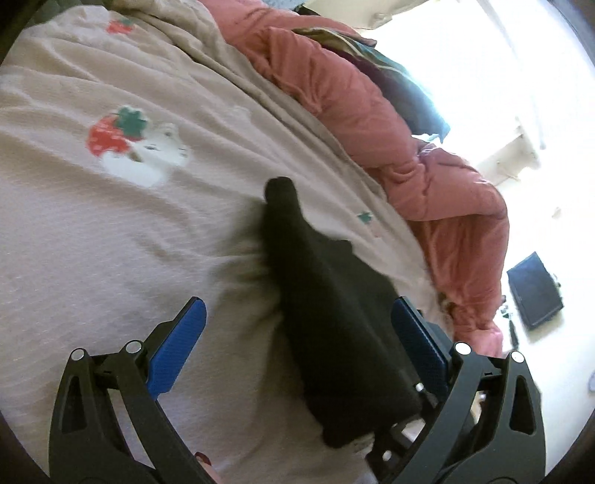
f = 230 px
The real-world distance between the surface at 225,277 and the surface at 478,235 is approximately 704 millimetres.
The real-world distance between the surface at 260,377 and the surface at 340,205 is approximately 293 millimetres.
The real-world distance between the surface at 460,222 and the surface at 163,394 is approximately 800 millimetres.
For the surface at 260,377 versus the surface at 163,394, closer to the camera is the surface at 163,394.
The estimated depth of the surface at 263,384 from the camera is 133 millimetres.
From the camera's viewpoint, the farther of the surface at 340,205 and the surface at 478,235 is the surface at 478,235.
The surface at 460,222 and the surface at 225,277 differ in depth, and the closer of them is the surface at 225,277.
